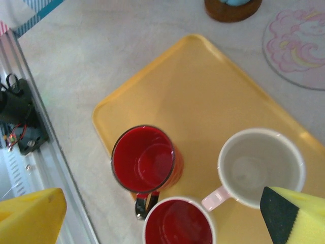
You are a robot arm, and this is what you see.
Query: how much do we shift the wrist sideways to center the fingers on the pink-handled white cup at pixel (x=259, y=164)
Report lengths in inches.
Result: That's 5.6 in to the right.
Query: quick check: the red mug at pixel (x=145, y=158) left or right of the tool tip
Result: Left, no doubt.
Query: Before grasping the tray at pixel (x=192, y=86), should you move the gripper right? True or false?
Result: true
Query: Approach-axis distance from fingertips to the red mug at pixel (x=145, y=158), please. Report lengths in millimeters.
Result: About 209 mm along the axis.
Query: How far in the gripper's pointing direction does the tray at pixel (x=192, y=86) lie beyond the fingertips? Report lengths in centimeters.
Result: 28.6 cm.
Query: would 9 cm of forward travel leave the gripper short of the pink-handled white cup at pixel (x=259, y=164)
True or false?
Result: true
